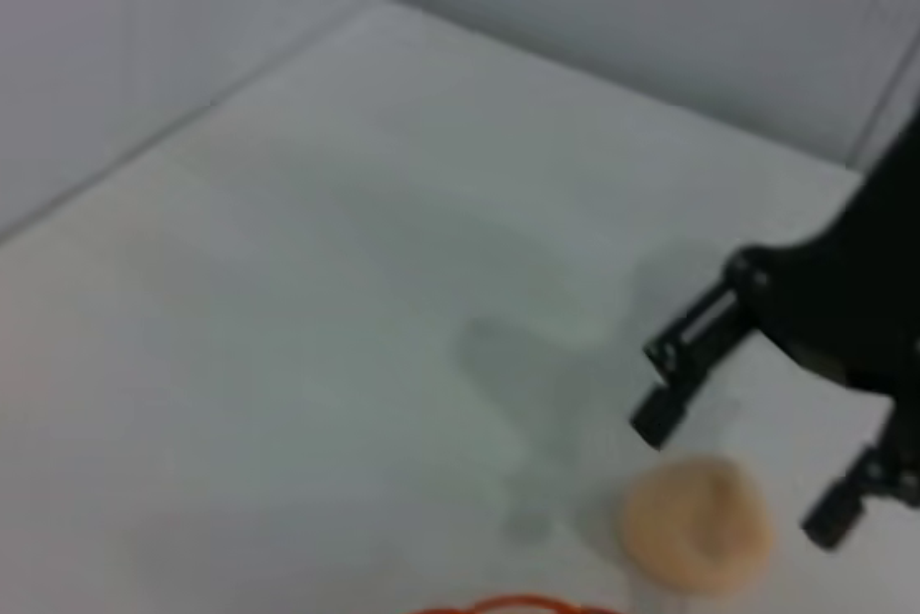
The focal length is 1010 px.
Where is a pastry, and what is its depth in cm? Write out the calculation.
Location: (695, 523)
Edge pixels: (626, 552), (767, 505)
Size in pixels = √((767 − 626)² + (552 − 505)²) = 149 px
Physical size ≈ 6.5 cm
Distance = focal length × physical size / size in pixels = 1010 × 6.5 / 149 = 44.1 cm
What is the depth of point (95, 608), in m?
0.35
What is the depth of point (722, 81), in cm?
78.8
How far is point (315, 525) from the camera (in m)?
0.39
